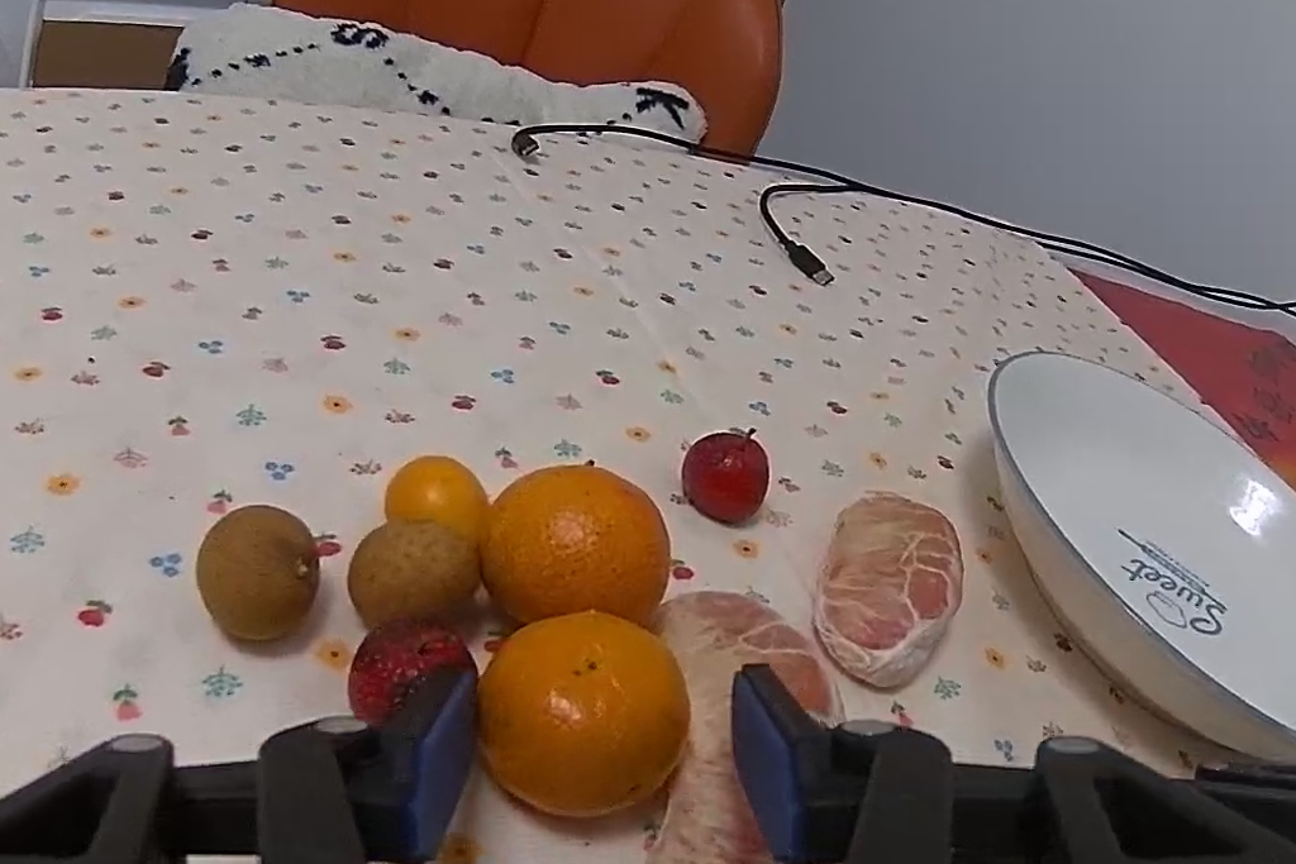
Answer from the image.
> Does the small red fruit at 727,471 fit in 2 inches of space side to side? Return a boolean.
true
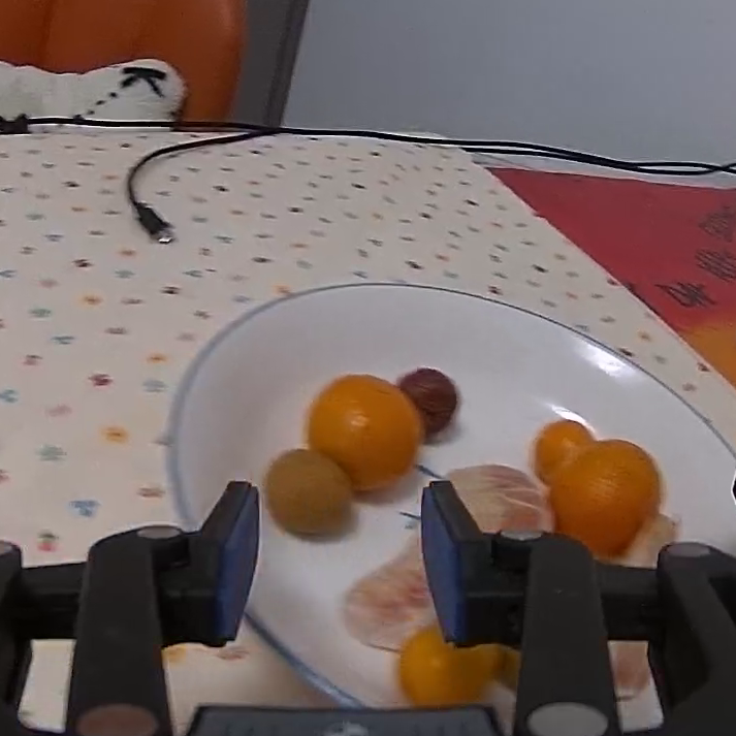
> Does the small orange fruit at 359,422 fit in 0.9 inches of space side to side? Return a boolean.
false
